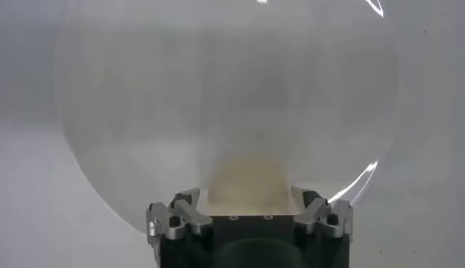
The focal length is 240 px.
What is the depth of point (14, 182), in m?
0.217
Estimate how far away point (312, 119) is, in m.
0.242
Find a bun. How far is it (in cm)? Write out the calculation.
Position in the image: (247, 175)
Endpoints: (209, 187), (287, 185)
Size in pixels = √((287 - 209)² + (187 - 185)²) = 78 px
Actual size ≈ 7.9 cm
Distance from the camera = focal length × actual size / size in pixels = 240 × 7.9 / 78 = 24.3 cm
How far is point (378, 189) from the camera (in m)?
0.261
